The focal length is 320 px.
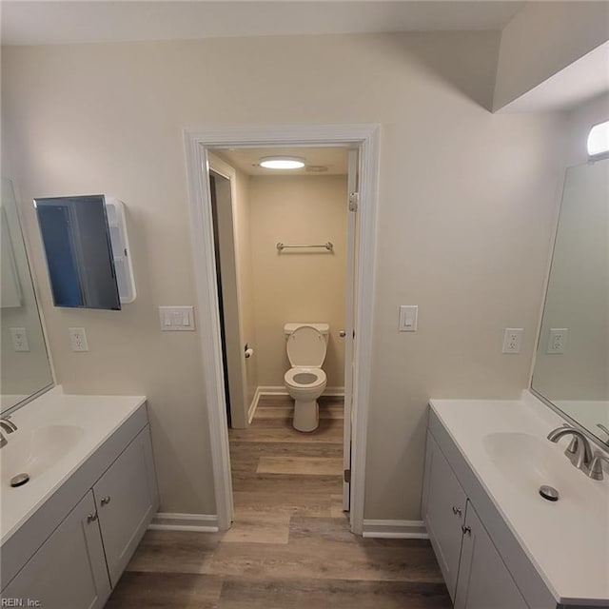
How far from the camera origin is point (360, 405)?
5.46ft

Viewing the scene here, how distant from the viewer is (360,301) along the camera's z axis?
1.55 m

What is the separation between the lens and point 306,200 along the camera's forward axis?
2.98 metres

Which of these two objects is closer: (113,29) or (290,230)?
(113,29)

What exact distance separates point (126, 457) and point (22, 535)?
564 mm

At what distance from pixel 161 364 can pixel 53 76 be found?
134cm

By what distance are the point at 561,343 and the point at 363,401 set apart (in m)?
0.93

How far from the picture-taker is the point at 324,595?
1550mm

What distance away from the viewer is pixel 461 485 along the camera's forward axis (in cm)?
132

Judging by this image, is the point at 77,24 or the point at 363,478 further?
the point at 363,478

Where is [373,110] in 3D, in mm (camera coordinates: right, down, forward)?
(288, -808, 1354)

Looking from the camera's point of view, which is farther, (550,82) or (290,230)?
(290,230)

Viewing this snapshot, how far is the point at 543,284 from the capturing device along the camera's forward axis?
1.49 meters

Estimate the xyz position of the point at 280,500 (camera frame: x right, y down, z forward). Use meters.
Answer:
(-0.16, 1.27, 2.10)

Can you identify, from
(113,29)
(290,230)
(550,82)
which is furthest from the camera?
(290,230)

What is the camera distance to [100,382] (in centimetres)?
170

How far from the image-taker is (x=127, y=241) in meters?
1.49

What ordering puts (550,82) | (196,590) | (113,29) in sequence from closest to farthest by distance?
1. (550,82)
2. (113,29)
3. (196,590)

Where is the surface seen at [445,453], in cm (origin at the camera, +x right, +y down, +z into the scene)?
(64, 68, 148)

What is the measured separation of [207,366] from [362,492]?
1096mm

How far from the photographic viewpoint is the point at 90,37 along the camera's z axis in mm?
1308

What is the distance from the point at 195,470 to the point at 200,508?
258mm

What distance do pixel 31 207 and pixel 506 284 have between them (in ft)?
7.26
